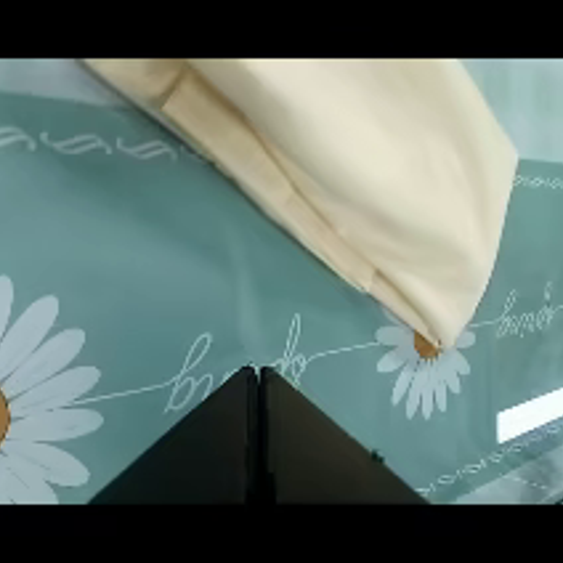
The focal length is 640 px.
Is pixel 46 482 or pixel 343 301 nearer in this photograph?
pixel 46 482

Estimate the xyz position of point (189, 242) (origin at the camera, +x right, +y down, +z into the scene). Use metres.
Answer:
(-0.045, -0.019, 0.316)

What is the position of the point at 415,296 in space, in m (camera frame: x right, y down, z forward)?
(0.084, 0.009, 0.400)

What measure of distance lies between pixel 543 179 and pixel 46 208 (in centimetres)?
45.7

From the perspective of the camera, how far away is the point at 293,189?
0.342 meters

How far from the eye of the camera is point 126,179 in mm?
292

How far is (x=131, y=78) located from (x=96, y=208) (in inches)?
2.49

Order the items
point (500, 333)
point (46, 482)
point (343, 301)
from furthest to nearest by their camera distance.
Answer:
1. point (500, 333)
2. point (343, 301)
3. point (46, 482)

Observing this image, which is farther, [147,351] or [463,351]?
[463,351]

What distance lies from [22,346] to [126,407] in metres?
0.057

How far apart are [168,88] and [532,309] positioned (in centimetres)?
39.5

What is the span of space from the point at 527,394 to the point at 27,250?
45.0 centimetres

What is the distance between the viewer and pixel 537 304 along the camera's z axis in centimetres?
57.1

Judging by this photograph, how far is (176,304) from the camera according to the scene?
311 millimetres

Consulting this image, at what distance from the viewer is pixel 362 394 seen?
0.406 meters

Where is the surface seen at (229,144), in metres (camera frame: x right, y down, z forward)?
(-0.026, -0.068, 0.318)

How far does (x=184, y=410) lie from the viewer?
31.4 centimetres

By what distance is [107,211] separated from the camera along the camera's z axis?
286 millimetres

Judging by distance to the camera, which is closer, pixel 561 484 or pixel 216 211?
pixel 216 211

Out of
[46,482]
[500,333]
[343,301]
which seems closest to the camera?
[46,482]

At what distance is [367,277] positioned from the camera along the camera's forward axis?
391 mm

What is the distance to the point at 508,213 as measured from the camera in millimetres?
533

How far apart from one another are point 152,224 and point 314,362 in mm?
133
